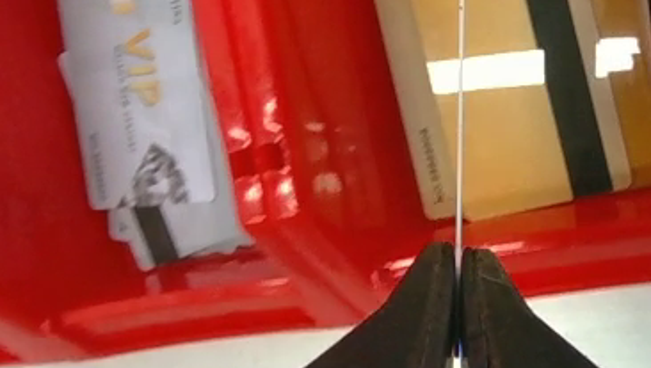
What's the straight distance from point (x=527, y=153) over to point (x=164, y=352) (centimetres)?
17.3 cm
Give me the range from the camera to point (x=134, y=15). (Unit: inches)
11.0 in
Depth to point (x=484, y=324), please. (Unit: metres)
0.098 m
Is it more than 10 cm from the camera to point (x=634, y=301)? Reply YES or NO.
YES
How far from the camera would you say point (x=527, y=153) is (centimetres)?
21.9 cm
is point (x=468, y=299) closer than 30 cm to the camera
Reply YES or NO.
YES
